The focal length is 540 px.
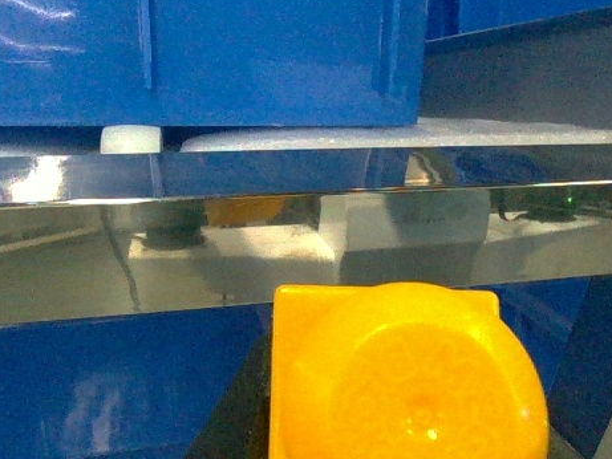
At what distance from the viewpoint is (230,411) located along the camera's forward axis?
2.79 inches

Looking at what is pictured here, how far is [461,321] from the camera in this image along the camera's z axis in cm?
6.5

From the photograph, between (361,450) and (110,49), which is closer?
(361,450)

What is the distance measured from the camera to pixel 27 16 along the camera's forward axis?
197mm

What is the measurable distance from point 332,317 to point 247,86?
0.556 feet

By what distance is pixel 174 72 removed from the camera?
213 mm

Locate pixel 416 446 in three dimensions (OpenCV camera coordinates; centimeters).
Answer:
(1.3, 2.5, 6.1)

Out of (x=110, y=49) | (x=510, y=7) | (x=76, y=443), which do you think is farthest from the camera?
(x=76, y=443)

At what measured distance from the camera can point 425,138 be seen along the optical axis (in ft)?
0.684

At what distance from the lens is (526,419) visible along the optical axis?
0.199 feet

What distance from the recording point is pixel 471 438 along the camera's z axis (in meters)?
0.061

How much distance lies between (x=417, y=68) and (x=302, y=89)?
53 millimetres

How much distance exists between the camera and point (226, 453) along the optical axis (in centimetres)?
6.5

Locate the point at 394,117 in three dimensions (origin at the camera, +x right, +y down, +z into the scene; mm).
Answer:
(40, -50, 242)

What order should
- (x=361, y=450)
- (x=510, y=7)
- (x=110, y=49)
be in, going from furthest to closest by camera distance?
(x=510, y=7)
(x=110, y=49)
(x=361, y=450)

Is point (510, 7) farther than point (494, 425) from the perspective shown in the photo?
Yes

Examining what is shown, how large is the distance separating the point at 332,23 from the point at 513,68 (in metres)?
0.173

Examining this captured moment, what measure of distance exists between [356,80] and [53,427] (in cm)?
52.4

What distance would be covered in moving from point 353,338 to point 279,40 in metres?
0.179

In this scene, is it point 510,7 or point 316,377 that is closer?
point 316,377

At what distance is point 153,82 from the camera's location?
21.2 centimetres

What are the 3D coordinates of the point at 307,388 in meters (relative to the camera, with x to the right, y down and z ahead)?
(0.000, 0.019, 0.064)
